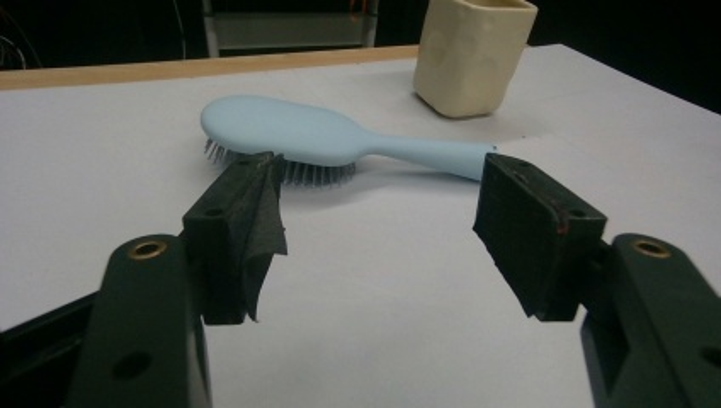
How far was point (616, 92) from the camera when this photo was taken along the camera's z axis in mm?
504

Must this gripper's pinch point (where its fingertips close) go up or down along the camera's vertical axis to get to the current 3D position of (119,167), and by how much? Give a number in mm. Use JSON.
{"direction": "up", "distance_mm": 23}

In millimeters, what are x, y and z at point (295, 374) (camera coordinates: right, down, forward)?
(-31, 80, 173)

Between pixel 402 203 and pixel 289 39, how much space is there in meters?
1.655

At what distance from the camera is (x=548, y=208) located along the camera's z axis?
0.080 meters

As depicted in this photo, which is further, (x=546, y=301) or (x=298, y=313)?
(x=298, y=313)

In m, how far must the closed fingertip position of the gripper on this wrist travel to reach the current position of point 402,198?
0.175

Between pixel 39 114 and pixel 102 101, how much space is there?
0.047 meters

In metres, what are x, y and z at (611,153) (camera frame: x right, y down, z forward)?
(0.255, -0.052, 0.373)

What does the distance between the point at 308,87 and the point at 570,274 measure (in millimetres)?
370

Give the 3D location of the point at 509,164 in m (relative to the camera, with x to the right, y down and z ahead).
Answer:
(0.041, -0.011, 0.102)

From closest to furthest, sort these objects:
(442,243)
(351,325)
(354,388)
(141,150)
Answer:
(354,388) < (351,325) < (442,243) < (141,150)

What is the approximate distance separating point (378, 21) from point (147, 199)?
5.567 ft

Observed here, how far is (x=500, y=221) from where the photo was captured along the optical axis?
0.327 feet

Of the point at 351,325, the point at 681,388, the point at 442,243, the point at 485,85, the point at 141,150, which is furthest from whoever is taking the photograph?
the point at 485,85

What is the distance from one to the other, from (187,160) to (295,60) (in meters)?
0.281

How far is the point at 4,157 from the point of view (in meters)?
0.263

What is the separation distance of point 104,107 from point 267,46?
151.2 cm

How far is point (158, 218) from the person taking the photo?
23.7cm

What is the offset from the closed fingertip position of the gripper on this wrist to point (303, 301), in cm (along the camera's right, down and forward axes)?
(-3.6, 5.8, 9.6)

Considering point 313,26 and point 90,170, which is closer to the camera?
point 90,170

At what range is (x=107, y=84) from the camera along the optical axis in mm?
361

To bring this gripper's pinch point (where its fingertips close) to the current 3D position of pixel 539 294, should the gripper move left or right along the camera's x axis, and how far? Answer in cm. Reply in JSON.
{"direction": "right", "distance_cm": 3.6}

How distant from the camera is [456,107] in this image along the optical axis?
0.371 m

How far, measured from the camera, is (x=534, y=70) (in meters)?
0.532

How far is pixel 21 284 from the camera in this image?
19.1 cm

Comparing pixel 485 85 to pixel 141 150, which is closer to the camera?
pixel 141 150
